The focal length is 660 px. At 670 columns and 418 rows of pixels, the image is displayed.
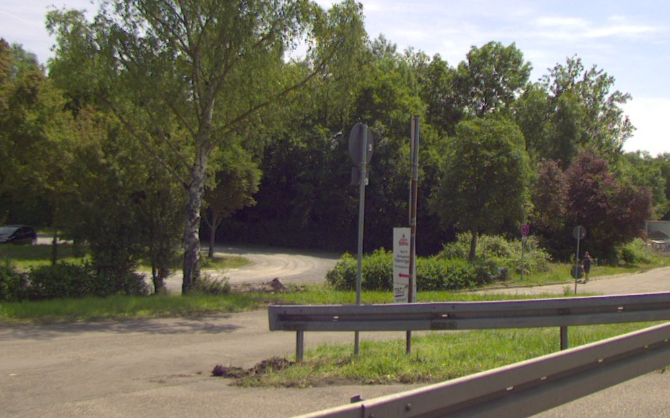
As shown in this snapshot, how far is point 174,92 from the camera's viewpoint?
16270 mm

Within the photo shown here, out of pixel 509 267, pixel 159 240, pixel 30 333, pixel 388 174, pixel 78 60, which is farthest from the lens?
pixel 388 174

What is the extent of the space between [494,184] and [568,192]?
64.5 ft

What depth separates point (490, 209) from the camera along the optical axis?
35394mm

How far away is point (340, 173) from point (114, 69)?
3272 centimetres

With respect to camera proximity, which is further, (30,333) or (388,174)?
(388,174)

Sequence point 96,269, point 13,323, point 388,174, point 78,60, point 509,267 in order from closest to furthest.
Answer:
1. point 13,323
2. point 78,60
3. point 96,269
4. point 509,267
5. point 388,174

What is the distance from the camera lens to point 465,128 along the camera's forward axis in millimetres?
36538

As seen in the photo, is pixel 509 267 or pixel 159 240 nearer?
pixel 159 240

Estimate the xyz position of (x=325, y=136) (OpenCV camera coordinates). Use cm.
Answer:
(-71, -519, 4898)

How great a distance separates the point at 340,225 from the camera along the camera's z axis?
51.1 m

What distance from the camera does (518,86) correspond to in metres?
61.1

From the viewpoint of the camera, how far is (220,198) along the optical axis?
39.8 metres

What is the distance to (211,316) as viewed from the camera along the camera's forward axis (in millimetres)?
14402

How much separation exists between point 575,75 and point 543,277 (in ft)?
136

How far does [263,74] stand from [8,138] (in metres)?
12.0

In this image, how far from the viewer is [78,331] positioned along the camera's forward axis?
11.9 meters

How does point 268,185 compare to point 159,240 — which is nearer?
point 159,240

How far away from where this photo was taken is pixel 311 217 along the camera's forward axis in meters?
52.9

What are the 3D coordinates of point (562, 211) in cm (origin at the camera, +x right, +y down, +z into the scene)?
(1771, 23, 5114)

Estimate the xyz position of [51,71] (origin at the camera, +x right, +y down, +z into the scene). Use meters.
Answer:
(-7.66, -3.58, 17.62)

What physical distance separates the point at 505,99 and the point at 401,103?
52.9 ft

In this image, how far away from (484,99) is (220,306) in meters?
49.3
